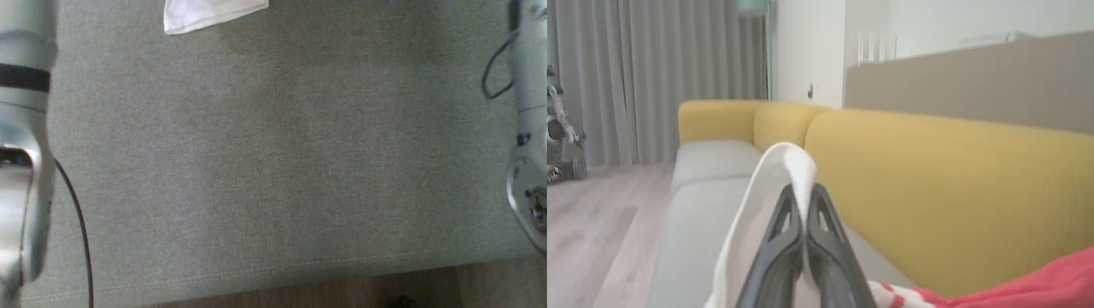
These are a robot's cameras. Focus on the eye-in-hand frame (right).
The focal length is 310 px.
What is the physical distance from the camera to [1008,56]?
86.0 centimetres

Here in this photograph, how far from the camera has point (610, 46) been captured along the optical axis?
2936mm

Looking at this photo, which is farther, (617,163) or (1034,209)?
(617,163)

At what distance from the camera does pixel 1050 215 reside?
47.5 cm

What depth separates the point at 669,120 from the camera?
3.25 meters

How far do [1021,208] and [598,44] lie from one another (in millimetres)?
3670

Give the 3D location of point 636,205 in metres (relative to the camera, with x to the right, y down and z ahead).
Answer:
(-1.250, 0.347, 1.985)

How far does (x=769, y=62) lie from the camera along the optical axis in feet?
10.87

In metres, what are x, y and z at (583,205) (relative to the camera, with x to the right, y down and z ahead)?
(-1.601, 0.347, 1.931)

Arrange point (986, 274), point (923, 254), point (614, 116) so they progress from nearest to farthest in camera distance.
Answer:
point (986, 274)
point (923, 254)
point (614, 116)

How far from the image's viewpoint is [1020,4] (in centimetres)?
107.9

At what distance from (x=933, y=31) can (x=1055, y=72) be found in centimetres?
81.9

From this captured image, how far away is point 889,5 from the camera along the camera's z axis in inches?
70.00

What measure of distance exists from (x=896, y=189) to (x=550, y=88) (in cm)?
306.9

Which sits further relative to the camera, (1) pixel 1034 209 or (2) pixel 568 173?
(2) pixel 568 173

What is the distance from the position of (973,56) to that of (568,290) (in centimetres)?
165.6

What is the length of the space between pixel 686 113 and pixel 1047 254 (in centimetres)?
259.4

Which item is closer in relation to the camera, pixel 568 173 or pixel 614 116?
pixel 568 173

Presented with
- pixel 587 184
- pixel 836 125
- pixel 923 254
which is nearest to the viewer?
pixel 923 254

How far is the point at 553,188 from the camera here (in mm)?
2249

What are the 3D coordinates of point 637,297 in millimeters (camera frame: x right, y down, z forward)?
(-675, 532, 1058)

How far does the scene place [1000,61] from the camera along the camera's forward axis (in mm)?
887

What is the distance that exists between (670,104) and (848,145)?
2.82 m
